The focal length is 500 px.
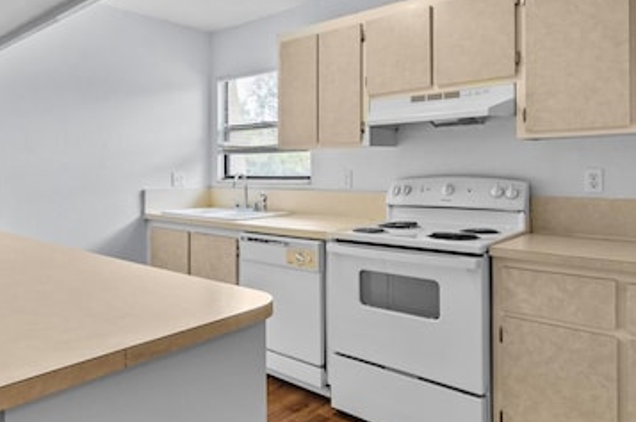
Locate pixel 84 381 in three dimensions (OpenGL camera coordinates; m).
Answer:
(-0.36, -0.26, -0.77)

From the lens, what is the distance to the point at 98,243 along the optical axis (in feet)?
10.9

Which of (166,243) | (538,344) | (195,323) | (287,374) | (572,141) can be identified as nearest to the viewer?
(195,323)

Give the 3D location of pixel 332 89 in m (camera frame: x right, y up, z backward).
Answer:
(0.07, 0.72, -2.92)

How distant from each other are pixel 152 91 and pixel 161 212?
0.90 metres

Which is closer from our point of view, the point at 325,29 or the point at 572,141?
the point at 572,141

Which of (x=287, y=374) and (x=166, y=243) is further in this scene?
(x=166, y=243)

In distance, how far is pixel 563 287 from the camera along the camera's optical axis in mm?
1979

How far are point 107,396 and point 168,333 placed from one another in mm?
131

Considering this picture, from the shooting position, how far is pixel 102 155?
3321 millimetres

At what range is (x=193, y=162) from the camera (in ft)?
12.9

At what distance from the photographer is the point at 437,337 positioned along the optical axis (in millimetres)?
2225

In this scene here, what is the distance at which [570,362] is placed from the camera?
1.99 m

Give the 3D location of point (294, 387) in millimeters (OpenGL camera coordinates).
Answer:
(-144, -985, -2938)

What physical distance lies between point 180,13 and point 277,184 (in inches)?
56.3

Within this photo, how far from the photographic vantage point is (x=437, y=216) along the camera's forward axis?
9.23ft

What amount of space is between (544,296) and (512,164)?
2.75 feet

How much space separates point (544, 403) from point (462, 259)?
1.99 feet

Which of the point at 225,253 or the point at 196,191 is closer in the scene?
the point at 225,253

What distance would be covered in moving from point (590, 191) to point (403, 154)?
987 millimetres

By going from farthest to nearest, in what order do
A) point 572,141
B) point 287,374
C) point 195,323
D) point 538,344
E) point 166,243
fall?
point 166,243, point 287,374, point 572,141, point 538,344, point 195,323

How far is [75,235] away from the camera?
3.20 m

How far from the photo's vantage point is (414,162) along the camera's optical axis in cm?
297
